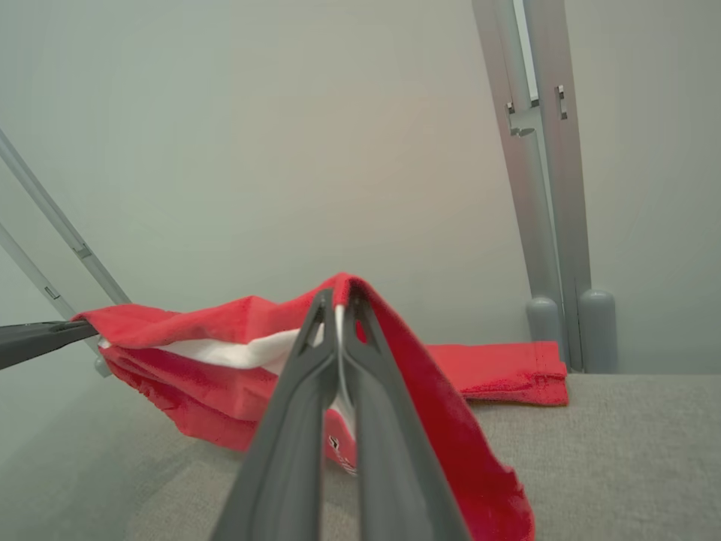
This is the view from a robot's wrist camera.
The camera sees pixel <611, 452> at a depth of 21.3 cm.
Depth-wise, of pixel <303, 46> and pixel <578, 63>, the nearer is pixel <578, 63>.
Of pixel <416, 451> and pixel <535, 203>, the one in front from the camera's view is pixel <416, 451>.
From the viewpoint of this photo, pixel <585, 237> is 47.9 cm away.
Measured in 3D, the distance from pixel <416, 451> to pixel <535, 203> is 47.3 cm.
